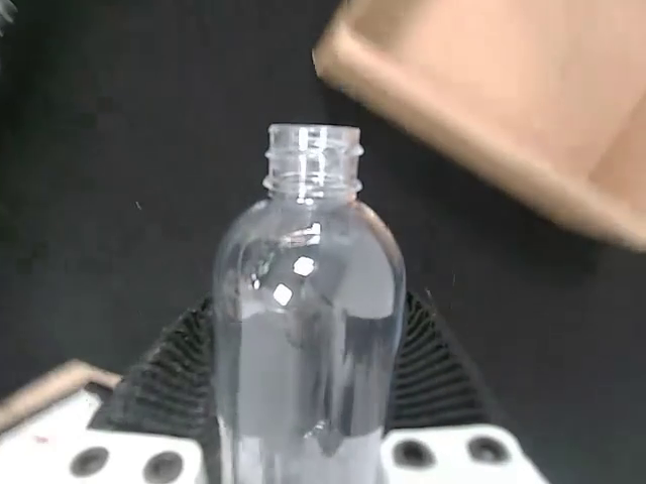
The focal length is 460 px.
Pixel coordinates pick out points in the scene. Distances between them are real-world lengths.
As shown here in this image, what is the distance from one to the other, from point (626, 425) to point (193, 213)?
27.2 cm

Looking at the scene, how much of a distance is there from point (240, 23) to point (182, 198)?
0.252 ft

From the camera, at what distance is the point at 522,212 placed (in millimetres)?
226

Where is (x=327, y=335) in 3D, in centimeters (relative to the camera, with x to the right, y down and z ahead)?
(0.2, 2.0, 9.4)

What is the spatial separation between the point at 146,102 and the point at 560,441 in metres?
0.280

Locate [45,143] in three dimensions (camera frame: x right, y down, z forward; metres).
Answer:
(-0.111, -0.038, 0.189)

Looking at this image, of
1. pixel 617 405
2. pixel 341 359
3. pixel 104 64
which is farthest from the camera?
pixel 617 405

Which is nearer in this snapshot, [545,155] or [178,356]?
[178,356]

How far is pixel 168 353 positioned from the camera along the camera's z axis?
0.329 feet

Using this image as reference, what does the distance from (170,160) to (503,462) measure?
169 mm

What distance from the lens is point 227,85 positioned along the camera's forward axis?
0.634 feet

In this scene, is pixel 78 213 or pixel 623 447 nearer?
pixel 78 213

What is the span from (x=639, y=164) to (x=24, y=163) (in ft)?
0.920

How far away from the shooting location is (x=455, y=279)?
0.751ft

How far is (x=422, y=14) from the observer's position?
0.211 meters

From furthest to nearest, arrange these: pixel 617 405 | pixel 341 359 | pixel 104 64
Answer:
pixel 617 405
pixel 104 64
pixel 341 359

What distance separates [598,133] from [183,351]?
0.231 meters

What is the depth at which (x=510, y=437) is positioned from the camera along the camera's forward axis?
0.259 ft

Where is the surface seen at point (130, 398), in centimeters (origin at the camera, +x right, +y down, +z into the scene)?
(-3.6, 3.1, 8.8)

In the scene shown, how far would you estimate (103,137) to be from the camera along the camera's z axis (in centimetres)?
19.2

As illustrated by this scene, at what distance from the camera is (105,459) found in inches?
2.97

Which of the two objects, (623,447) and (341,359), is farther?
(623,447)

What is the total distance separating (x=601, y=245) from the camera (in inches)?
9.41
